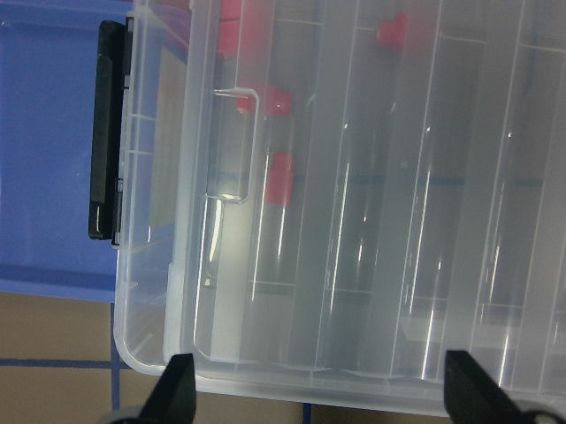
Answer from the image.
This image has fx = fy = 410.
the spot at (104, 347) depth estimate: 19.8 in
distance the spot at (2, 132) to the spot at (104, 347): 11.1 in
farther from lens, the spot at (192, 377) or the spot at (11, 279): The spot at (11, 279)
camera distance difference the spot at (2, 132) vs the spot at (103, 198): 5.4 in
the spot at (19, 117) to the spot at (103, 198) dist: 9.0 in
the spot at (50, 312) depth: 19.5 in
